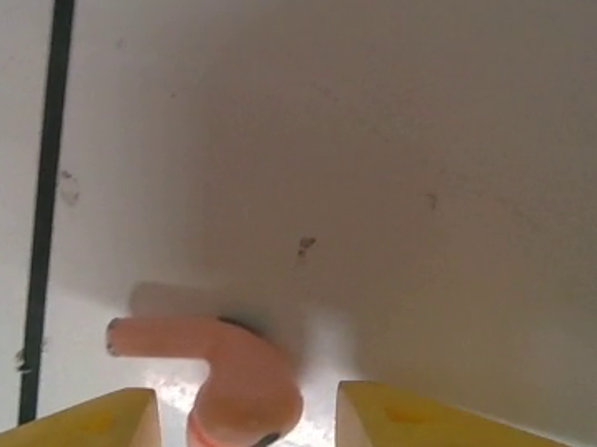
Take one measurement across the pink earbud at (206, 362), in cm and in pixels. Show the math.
Real size ≈ 2.5 cm
Endpoints: (170, 316), (270, 444)
Apparent size = √((270 − 170)² + (444 − 316)²) = 162 px
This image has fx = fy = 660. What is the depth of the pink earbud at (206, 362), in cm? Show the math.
Distance = focal length × real size ÷ apparent size = 660 × 2.5 ÷ 162 = 10.2 cm
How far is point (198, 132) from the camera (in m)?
0.100
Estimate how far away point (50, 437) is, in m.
0.075
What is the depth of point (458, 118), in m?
0.089
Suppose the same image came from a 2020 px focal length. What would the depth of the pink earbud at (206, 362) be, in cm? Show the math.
Distance = focal length × real size ÷ apparent size = 2020 × 2.5 ÷ 162 = 31.2 cm
